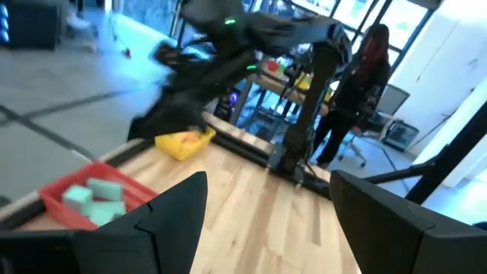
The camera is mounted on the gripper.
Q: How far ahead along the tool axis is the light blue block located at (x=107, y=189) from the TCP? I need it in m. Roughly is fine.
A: 0.29
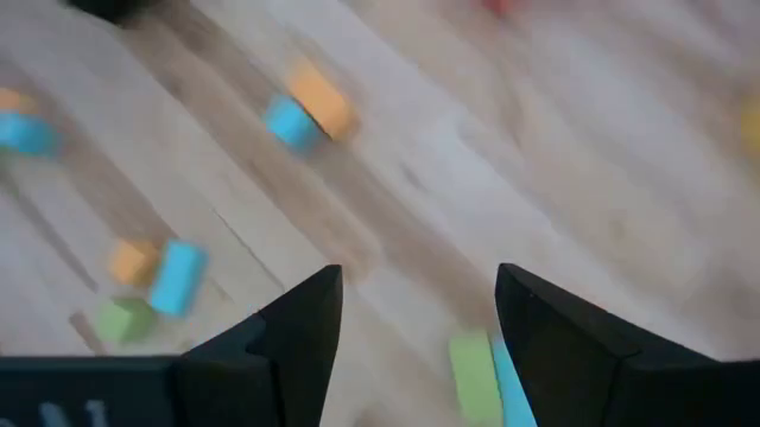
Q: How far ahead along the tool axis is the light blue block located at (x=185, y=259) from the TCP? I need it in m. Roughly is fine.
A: 0.20
